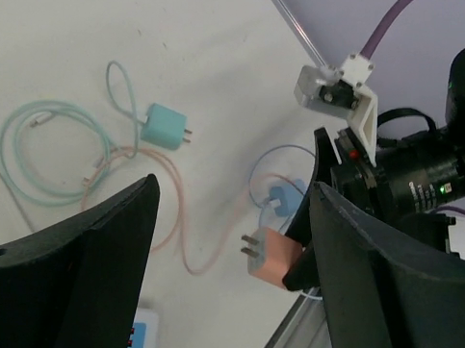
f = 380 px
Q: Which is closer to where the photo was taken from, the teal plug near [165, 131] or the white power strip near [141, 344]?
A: white power strip
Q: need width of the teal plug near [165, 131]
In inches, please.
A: 1.9
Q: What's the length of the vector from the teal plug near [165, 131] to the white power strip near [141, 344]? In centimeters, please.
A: 21.6
